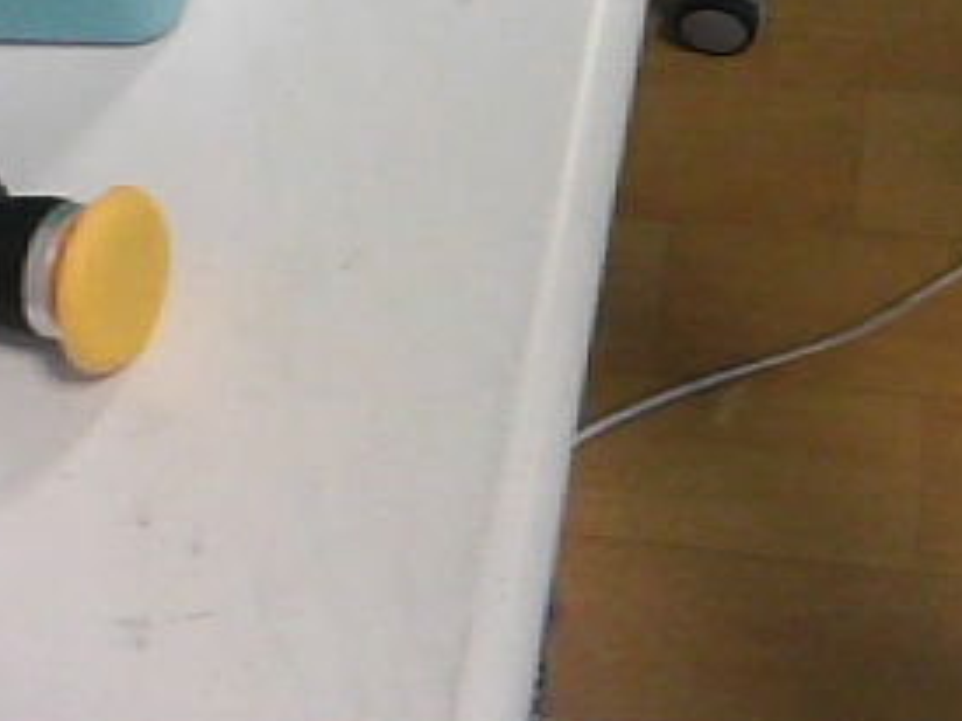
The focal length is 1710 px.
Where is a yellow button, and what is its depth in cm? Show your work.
Location: (113, 264)
Opposite edges: (111, 194), (111, 369)
Span in the image = 369 - 194 = 175 px
True span ~ 3.6 cm
Distance from the camera = focal length * true span / span in the image = 1710 * 3.6 / 175 = 35.2 cm
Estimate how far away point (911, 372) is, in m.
1.10
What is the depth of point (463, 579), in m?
0.32
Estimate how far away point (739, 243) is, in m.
1.16
